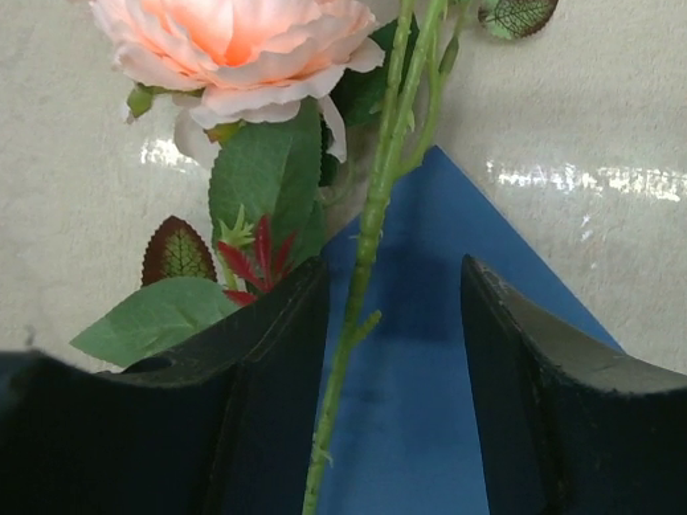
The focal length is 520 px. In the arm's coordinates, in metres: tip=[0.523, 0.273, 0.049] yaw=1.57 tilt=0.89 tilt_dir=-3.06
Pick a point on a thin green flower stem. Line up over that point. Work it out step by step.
Thin green flower stem: at (389, 150)
Going straight down, the gripper lands at: (402, 259)
Offset right in the image ≈ -0.001 m
Offset up in the image ≈ 0.034 m
Image right, in the arm's axes = (cos(yaw), sin(yaw)) = (cos(1.57), sin(1.57)) = (0.001, 1.000)
Image up, in the arm's axes = (-sin(yaw), cos(yaw)) = (-1.000, 0.001)
Move = offset right · image right + offset up · image up = -0.001 · (0.001, 1.000) + 0.034 · (-1.000, 0.001) = (-0.034, -0.001) m
New position = tip + move = (0.523, 0.273) + (-0.034, -0.001) = (0.489, 0.272) m
Distance to move = √((-0.034)² + (-0.001)²) = 0.034 m
Lined up to begin with (within 0.02 m)? 0.034 ≥ 0.02, so no
